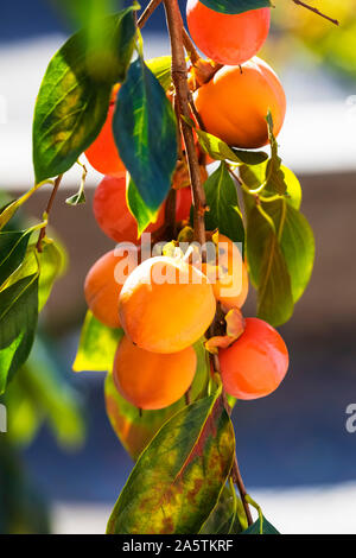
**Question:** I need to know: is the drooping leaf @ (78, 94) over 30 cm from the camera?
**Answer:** yes

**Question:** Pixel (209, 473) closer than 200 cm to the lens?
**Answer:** yes

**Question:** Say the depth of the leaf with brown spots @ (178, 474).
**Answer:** 82.9 cm

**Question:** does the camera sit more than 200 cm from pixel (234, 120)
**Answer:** no

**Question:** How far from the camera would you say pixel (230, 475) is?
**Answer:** 85.6 cm

